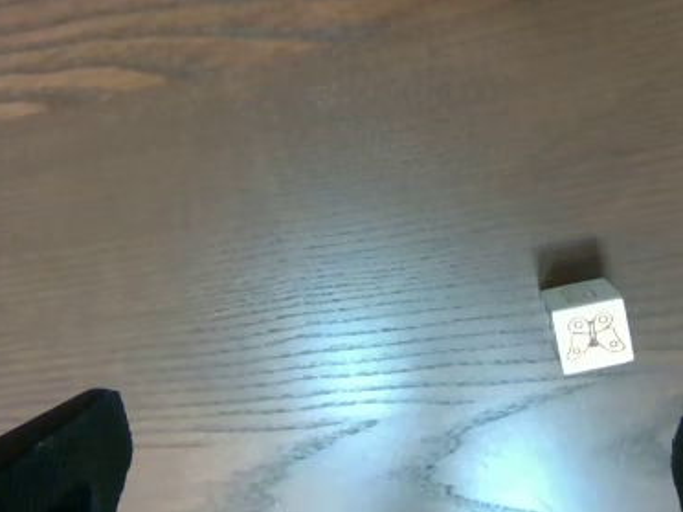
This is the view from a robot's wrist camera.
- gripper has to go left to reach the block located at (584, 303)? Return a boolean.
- False
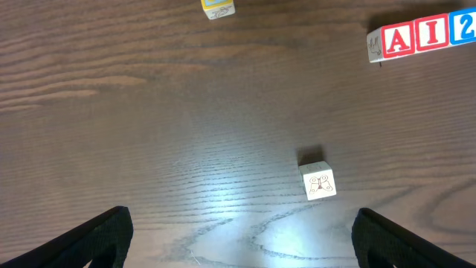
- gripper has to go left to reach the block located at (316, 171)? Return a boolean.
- False
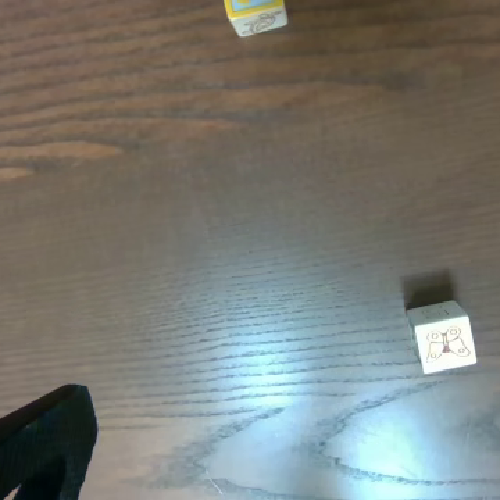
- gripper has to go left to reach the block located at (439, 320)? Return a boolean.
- False
